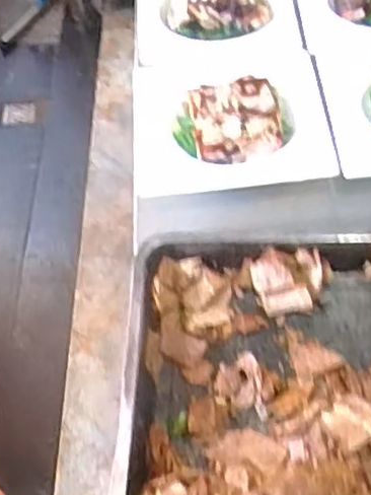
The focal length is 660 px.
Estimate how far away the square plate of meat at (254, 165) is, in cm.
81.4
